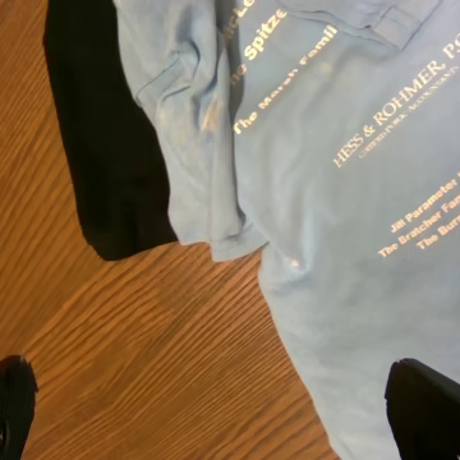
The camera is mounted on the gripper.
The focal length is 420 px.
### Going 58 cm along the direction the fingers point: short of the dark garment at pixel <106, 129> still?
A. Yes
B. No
B.

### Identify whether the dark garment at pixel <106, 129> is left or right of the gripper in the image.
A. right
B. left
B.

